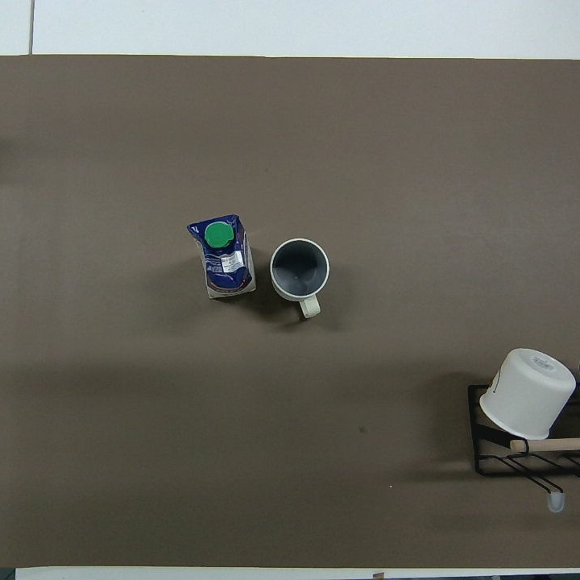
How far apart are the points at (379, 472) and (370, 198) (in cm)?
42.2
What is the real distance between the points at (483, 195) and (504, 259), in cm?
10.8
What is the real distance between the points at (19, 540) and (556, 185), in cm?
98.3
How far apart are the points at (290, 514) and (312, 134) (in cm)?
58.6
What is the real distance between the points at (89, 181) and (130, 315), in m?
0.23
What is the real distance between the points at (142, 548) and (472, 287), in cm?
63.2
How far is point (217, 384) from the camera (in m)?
0.84
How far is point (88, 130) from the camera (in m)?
0.89
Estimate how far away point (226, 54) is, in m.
0.90
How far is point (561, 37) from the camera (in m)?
0.91
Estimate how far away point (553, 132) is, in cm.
88.4
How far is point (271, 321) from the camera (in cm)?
85.2
